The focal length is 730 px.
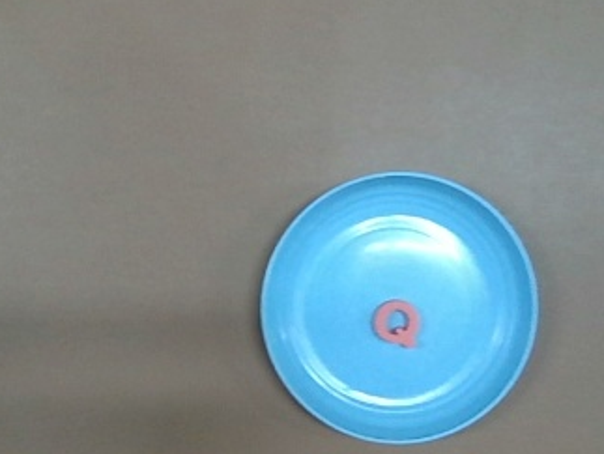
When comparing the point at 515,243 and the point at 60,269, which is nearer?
the point at 515,243

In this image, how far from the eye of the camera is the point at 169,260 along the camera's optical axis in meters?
0.554

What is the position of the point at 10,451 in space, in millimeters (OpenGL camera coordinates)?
(-234, -180, -561)

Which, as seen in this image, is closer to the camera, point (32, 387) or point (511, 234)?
point (511, 234)

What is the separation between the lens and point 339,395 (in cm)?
53.7

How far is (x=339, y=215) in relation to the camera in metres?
0.537

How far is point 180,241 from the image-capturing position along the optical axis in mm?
554

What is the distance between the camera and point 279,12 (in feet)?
1.807

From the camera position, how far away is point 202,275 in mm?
553

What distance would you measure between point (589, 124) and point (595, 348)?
0.543 feet

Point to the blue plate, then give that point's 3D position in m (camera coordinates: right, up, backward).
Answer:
(313, 372), at (0.008, -0.110, -0.538)

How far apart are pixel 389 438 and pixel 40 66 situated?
0.387 meters

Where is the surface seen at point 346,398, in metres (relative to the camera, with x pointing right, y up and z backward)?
(0.033, -0.129, -0.537)

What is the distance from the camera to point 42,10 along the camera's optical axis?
559mm

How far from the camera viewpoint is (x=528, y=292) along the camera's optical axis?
0.520 metres

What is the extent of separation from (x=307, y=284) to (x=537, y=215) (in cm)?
17.7
